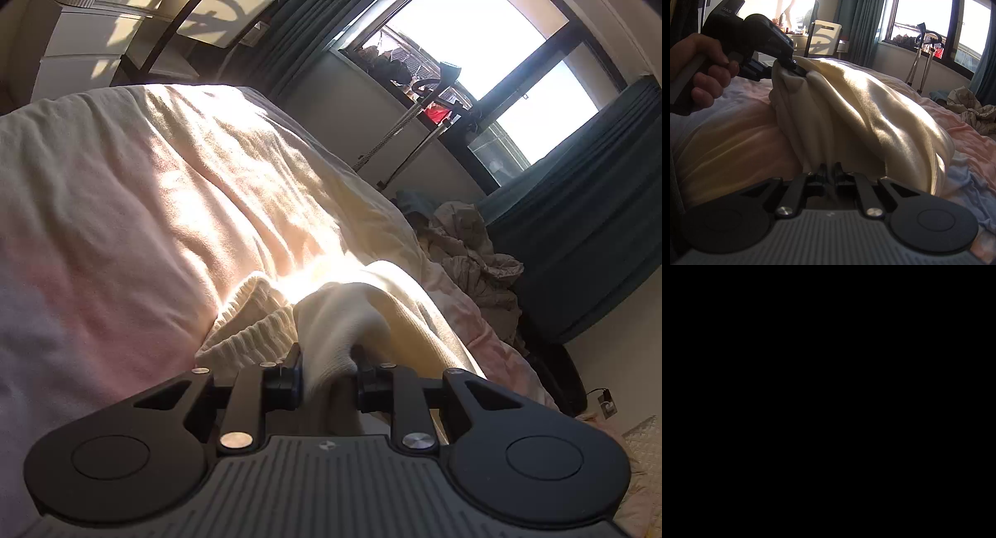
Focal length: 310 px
Which object lies further away from the lens, the bed at (124,208) or the spot at pixel (81,316)? Answer in a sentence. -> Between the bed at (124,208) and the spot at pixel (81,316), the object deeper in the scene is the bed at (124,208).
quick check: the spot at pixel (107,246) or the spot at pixel (283,529) closer to cam? Answer in a sentence. -> The nearer to the camera, of the spot at pixel (107,246) and the spot at pixel (283,529), is the spot at pixel (283,529).
I'd like the distance from the camera to the spot at pixel (497,231). (Unit: inches) Answer in a sentence. -> The spot at pixel (497,231) has a depth from the camera of 59.5 in.
i need the depth for the spot at pixel (345,268)
(Unit: inches) Answer in a sentence. -> Measured from the camera, the spot at pixel (345,268) is 14.4 in away.
